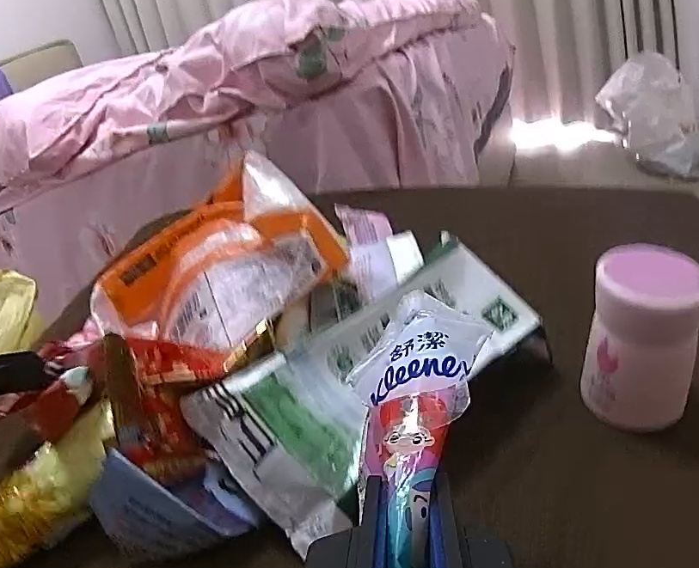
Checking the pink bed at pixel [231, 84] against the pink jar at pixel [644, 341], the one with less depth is the pink jar.
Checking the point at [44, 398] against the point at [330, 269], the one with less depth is the point at [44, 398].
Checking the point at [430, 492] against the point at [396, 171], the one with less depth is the point at [430, 492].
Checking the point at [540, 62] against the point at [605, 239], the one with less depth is the point at [605, 239].
